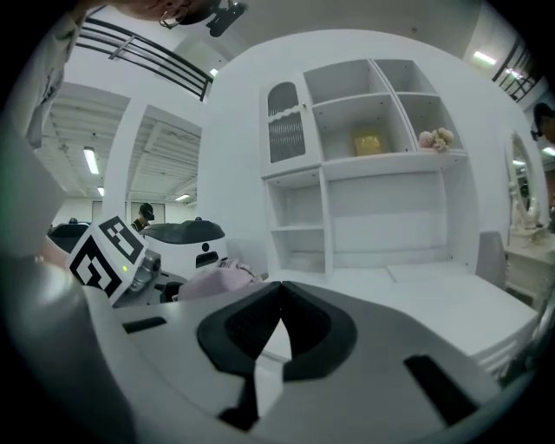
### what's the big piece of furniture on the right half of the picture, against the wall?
it's a white desk with a shelving hutch on top.

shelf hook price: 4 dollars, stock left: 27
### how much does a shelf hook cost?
a shelf hook costs 4 dollars.

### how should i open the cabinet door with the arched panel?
pull it gently by its edge or knob and let it swing on its hinges, without pressing on the panel.

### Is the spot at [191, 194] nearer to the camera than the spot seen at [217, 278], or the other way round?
the spot seen at [217, 278]

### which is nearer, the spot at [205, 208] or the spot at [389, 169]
the spot at [389, 169]

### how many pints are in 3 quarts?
6 pints

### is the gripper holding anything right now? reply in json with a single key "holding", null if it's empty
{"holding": null}

